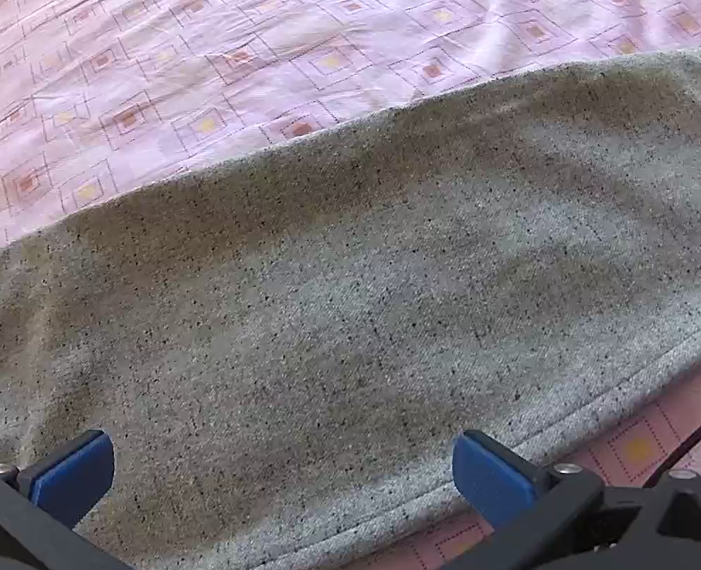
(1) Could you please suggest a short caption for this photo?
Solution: Robot gripper above fabric
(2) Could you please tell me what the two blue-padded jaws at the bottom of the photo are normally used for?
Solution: Gripping and holding objects
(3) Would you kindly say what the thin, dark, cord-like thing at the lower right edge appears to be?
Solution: It appears to be a dark cable.
(4) How do point (587, 534) and the pink patterned sheet at pixel (141, 64) compare, which is closer to the camera?
Solution: point (587, 534)
(5) Less than 3in from the camera: is that where point (453, 489) is?
Solution: no
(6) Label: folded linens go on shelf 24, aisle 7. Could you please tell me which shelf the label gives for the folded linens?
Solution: The label says they go on shelf 24.
